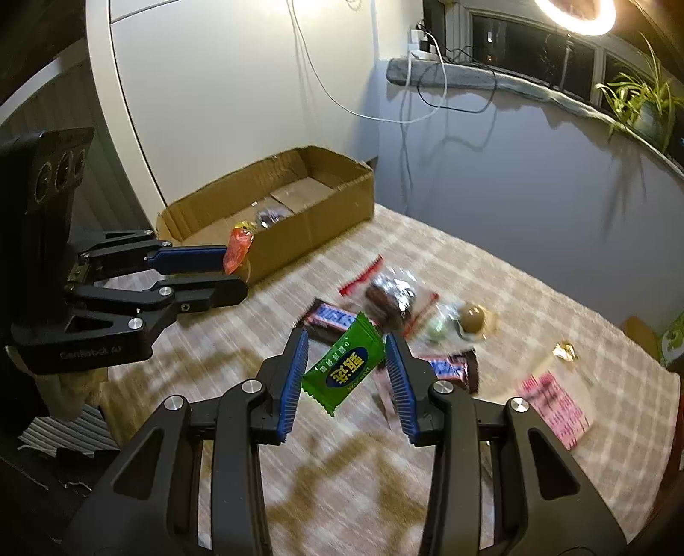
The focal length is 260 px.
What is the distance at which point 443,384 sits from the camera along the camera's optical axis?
77 millimetres

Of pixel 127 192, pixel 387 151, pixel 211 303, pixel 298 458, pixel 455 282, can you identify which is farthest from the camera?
pixel 387 151

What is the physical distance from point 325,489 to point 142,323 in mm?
159

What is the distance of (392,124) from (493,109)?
308mm

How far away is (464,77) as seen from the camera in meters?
0.449

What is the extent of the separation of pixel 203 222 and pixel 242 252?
26.0 cm

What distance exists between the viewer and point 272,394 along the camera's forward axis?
0.248 ft

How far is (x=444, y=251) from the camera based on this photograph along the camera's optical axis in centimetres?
29.1

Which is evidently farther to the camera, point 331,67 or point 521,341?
point 331,67

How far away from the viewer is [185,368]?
0.679 feet

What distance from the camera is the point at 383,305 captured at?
0.734 feet

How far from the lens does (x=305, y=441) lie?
6.50 inches

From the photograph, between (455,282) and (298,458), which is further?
(455,282)

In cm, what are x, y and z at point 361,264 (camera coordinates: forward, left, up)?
(28.8, -1.9, 0.7)

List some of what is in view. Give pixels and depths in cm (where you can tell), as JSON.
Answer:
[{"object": "brown round sweet", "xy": [472, 319], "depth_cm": 21.4}, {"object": "dark date pack", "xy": [391, 294], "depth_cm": 22.2}, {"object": "green candy packet", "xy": [344, 364], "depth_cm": 11.2}, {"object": "box", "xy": [316, 223], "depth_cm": 28.1}, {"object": "pink-printed bread pack", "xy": [555, 406]}, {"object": "orange pack", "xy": [237, 248], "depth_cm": 14.9}]

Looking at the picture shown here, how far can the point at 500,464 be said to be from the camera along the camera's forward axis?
52 mm

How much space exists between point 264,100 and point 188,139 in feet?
0.555

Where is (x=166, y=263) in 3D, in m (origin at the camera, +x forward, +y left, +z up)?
(0.147, 0.117, 0.005)
